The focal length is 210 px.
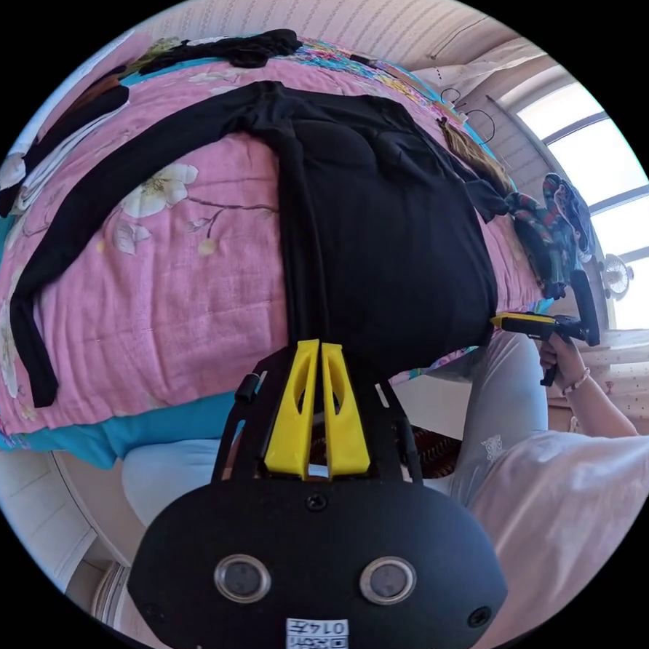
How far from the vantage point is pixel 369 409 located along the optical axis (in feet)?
0.25

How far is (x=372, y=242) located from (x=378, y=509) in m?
0.23

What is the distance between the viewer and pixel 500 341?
412 mm

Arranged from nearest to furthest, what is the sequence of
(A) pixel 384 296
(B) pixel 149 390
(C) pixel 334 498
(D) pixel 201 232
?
(C) pixel 334 498
(B) pixel 149 390
(D) pixel 201 232
(A) pixel 384 296

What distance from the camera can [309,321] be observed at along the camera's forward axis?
189 millimetres

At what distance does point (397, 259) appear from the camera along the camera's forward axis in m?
0.23

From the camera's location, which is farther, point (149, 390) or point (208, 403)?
point (208, 403)

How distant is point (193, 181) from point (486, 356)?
25.60 inches

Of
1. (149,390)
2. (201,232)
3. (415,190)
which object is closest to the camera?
(149,390)

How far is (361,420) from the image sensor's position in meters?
0.07

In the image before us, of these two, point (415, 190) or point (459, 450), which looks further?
point (459, 450)

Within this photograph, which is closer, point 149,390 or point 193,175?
point 149,390

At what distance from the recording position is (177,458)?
16.1 centimetres

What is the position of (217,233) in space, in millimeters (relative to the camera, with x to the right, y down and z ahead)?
(-100, -87, 169)

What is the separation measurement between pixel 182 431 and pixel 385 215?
352 millimetres

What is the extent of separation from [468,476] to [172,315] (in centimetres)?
42.4

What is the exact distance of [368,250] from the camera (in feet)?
0.71

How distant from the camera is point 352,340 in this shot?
0.680 ft

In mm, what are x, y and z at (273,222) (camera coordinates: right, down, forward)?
(-51, -102, 188)

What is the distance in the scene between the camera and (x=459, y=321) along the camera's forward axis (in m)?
0.28

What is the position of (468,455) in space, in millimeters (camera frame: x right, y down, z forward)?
(256, 224, 261)

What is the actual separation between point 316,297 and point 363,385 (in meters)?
0.12

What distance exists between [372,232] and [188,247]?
0.632 feet
